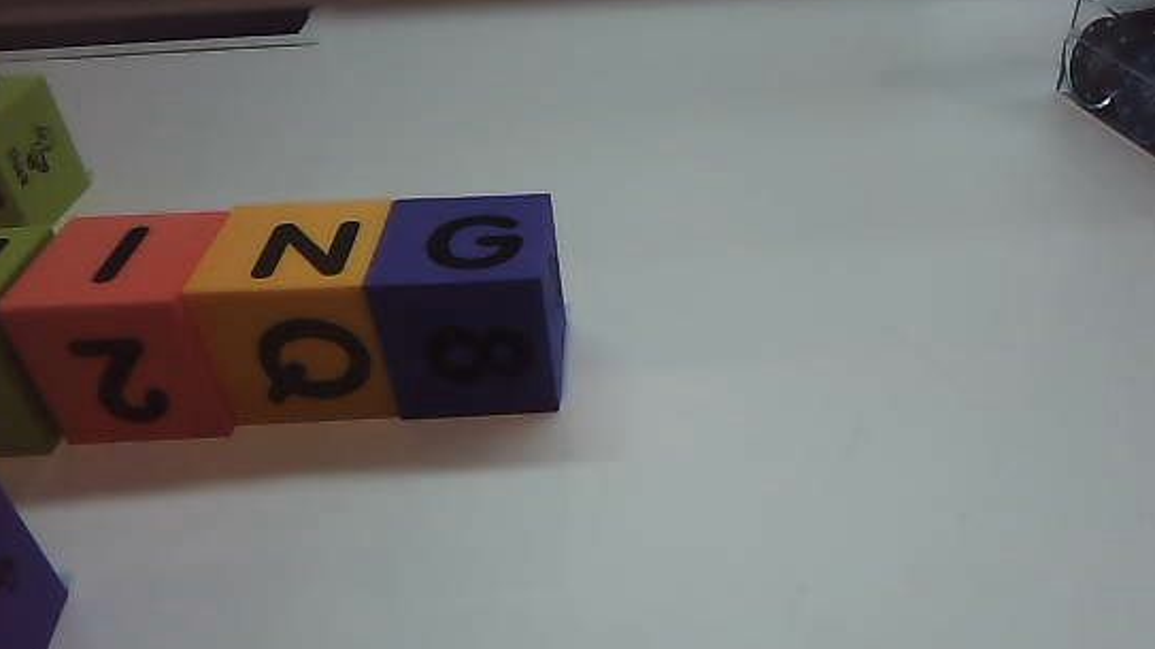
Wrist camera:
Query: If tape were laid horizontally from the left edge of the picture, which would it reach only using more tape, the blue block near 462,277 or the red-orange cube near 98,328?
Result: the blue block
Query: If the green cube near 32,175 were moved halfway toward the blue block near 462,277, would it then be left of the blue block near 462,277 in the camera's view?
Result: yes
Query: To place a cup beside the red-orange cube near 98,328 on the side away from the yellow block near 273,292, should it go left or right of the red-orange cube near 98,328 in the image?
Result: left
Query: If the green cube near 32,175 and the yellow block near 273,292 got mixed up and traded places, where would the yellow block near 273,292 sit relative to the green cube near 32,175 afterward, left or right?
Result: left
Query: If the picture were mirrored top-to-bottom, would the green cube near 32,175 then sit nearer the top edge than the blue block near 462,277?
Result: no
